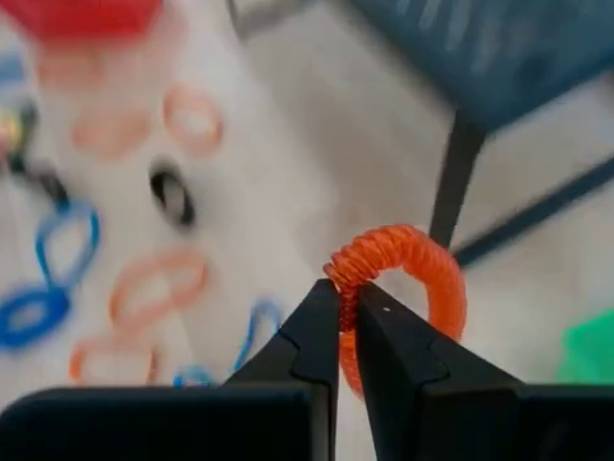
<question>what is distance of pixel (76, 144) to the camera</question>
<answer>37.2 centimeters</answer>
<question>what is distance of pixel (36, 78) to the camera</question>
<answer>42.2 centimeters</answer>
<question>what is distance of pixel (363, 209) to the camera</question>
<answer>30.2 centimeters</answer>
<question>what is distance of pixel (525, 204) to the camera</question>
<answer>28.7 centimeters</answer>
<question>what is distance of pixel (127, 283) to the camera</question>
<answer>29.9 centimeters</answer>
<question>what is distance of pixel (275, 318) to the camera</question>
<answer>27.3 centimeters</answer>
